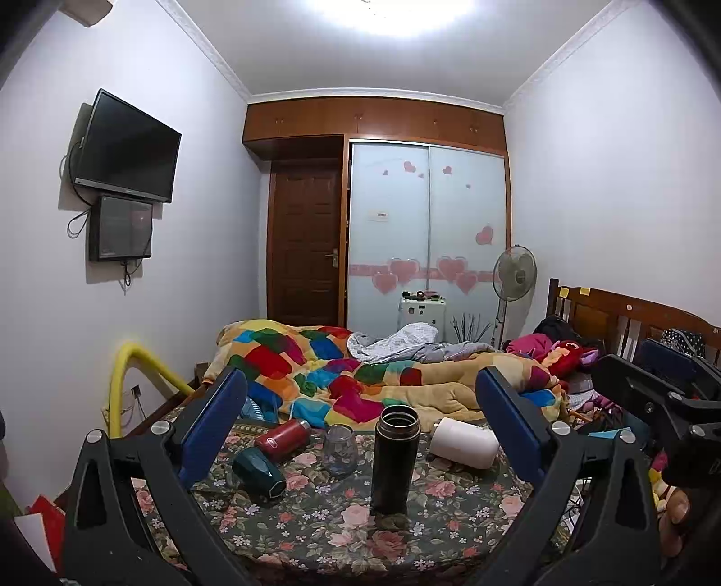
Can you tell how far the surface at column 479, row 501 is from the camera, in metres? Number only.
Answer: 0.35
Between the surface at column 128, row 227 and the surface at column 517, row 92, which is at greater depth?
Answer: surface at column 517, row 92
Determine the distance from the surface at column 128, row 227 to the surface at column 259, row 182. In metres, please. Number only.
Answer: 2.04
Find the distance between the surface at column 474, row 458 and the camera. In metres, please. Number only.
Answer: 0.41
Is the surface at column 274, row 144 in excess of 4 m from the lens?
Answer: no
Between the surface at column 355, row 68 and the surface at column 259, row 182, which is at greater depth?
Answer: surface at column 259, row 182
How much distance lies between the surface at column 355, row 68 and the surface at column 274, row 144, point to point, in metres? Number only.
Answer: 1.08
